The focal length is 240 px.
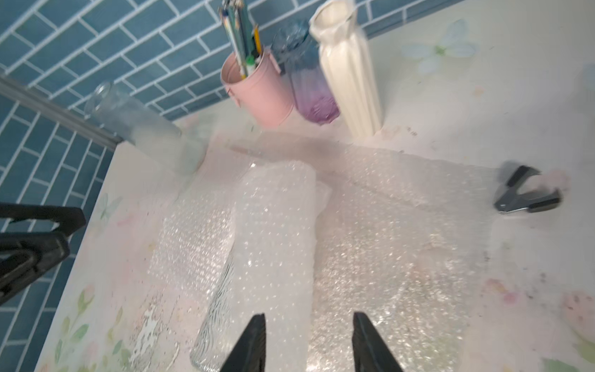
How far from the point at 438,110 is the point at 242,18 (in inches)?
13.25

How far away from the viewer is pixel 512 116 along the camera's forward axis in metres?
0.315

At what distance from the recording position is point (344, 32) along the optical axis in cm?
25.5

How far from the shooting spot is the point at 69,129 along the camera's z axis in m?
0.701

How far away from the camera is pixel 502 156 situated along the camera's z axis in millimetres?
301

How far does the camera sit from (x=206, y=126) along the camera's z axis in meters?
0.604

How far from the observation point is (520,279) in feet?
0.817

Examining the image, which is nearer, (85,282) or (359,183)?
(359,183)

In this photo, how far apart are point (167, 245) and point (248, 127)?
285 mm

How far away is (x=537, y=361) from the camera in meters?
0.222

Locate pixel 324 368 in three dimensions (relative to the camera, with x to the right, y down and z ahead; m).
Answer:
(0.033, 0.208, 0.291)

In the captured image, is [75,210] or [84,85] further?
[84,85]

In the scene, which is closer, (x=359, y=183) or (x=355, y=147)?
(x=359, y=183)

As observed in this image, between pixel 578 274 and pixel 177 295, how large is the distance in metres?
0.548

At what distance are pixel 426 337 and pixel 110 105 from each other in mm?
562

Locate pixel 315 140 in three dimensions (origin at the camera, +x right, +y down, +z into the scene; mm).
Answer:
(33, -77, 439)

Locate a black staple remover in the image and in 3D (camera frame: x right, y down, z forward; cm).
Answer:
(527,199), at (26.3, 1.4, 26.8)

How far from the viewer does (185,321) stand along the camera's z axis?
40.6 centimetres
